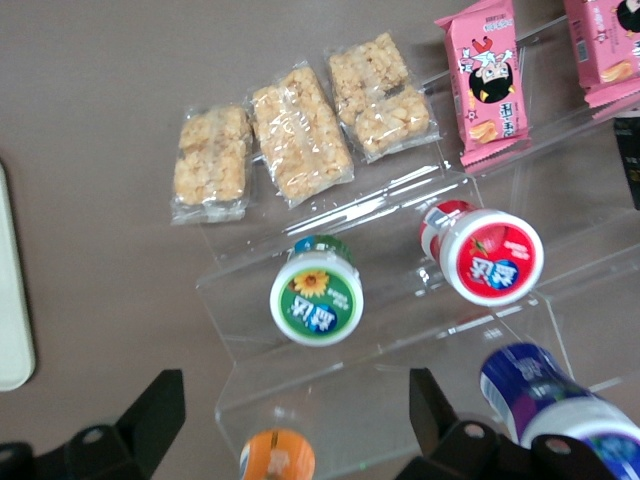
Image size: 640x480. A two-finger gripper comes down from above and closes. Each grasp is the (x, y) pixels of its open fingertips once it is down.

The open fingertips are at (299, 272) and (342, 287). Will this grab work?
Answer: No

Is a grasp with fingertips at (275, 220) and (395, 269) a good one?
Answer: No

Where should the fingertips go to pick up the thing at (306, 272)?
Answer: [[261, 280], [376, 296]]

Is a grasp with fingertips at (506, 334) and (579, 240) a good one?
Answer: No

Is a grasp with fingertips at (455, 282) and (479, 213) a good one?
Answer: No

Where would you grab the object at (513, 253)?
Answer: [[443, 298], [510, 198]]

